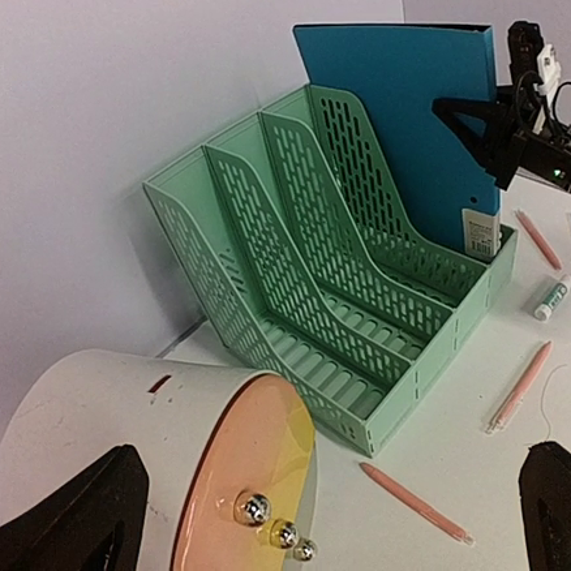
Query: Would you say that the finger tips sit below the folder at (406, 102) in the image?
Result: Yes.
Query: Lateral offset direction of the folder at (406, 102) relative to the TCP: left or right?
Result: Right.
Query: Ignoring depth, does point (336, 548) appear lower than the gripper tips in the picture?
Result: Yes.
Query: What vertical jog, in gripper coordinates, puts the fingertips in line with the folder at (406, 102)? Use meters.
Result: Up by 0.037 m.
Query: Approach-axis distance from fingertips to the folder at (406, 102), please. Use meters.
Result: 0.412 m.
